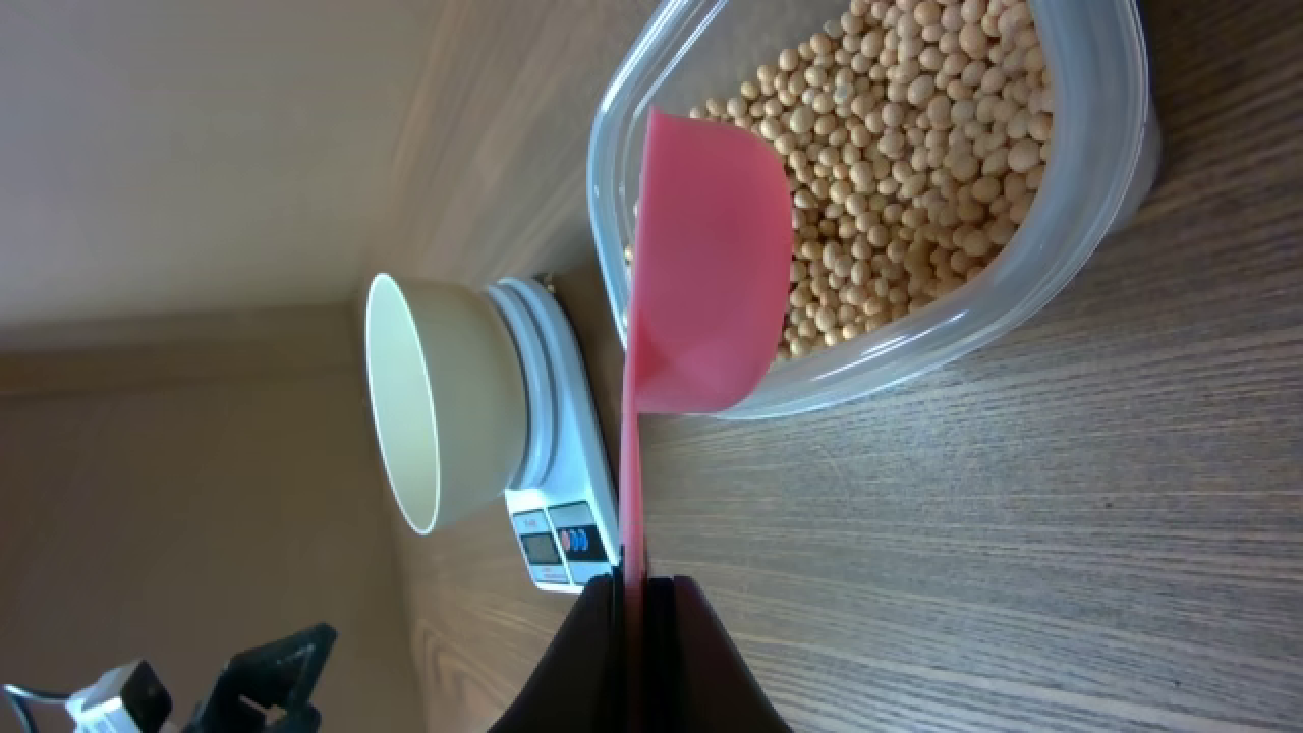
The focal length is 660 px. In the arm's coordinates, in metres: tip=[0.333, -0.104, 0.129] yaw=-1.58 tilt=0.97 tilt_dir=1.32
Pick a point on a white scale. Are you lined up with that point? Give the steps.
White scale: pixel (558, 495)
Where the gripper would land if lowered straight down: (1091, 427)
Error right in the picture ≈ -0.289 m
Error up in the picture ≈ -0.124 m
Picture right, in the arm's axes = (cos(yaw), sin(yaw)) = (cos(-1.58), sin(-1.58)) = (-0.009, -1.000)
Picture up, in the arm's axes = (-sin(yaw), cos(yaw)) = (1.000, -0.009)
Move = error right · picture right + error up · picture up = -0.289 · (-0.009, -1.000) + (-0.124) · (1.000, -0.009) = (-0.121, 0.290) m
Target = tip + move = (0.333, -0.104) + (-0.121, 0.290) = (0.212, 0.186) m
Length of the move = √((-0.121)² + 0.290²) = 0.314 m
Lined up (within 0.02 m)? 0.314 ≥ 0.02, so no
